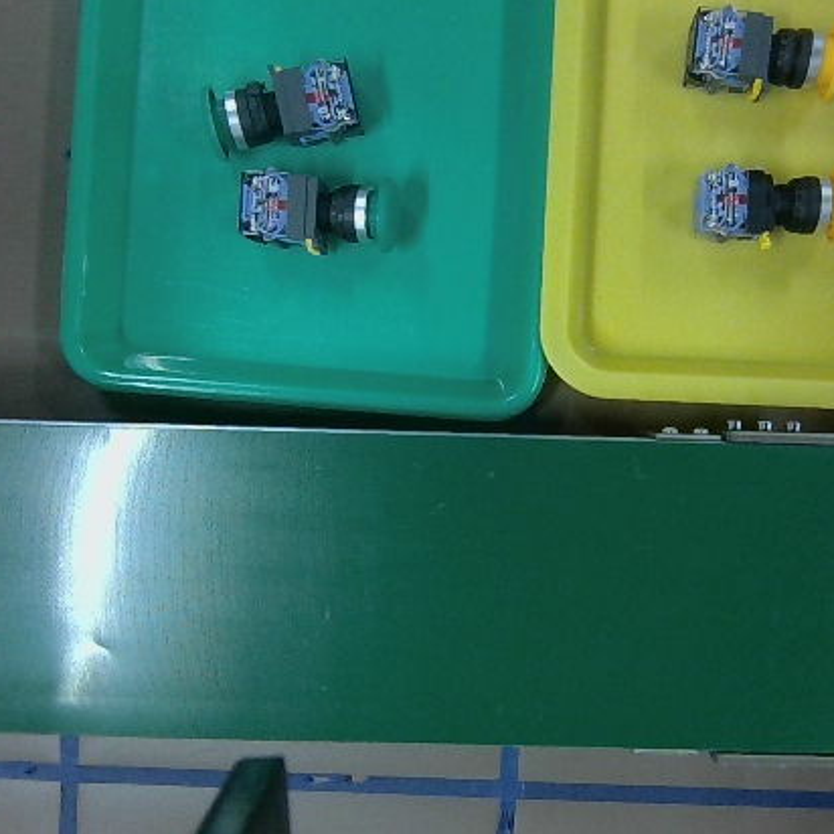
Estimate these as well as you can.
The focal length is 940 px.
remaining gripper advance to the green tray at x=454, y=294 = 14 in
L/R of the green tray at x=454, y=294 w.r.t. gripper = left
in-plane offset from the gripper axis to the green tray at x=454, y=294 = left by 1 in, up by 4 in
